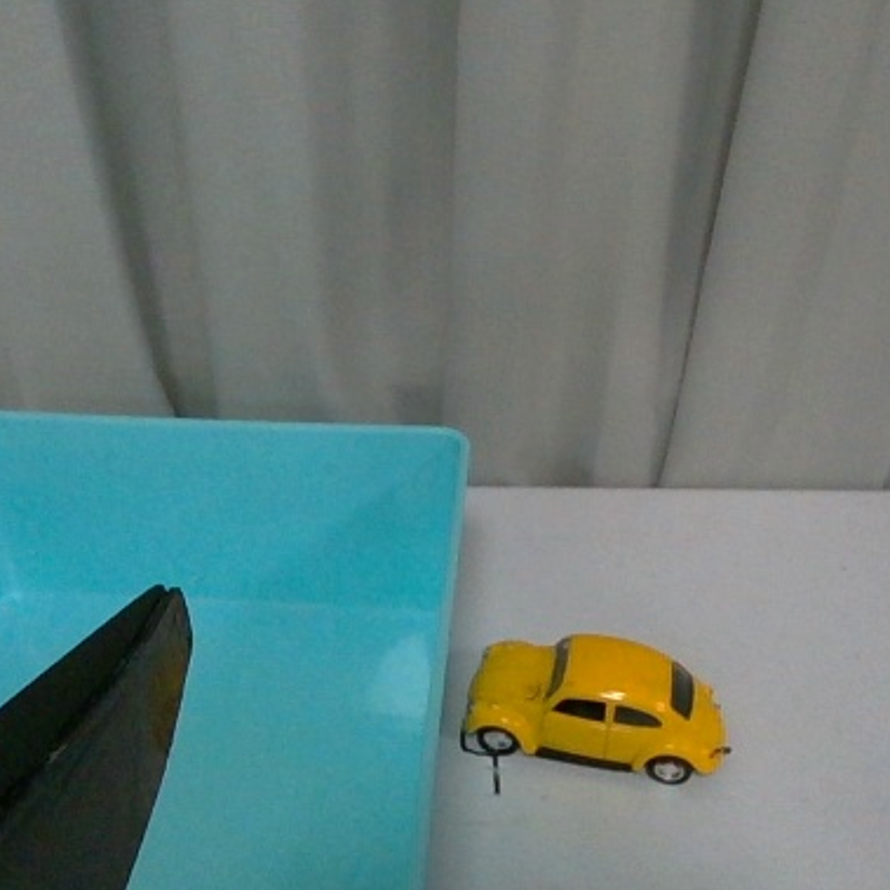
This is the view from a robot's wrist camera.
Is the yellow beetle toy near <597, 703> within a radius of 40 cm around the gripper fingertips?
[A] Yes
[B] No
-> [A] Yes
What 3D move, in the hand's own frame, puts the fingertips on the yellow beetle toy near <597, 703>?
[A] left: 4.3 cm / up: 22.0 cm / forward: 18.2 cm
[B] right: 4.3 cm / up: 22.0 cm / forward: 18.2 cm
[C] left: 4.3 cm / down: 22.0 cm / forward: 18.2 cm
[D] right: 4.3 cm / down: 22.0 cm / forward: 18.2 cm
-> [D] right: 4.3 cm / down: 22.0 cm / forward: 18.2 cm
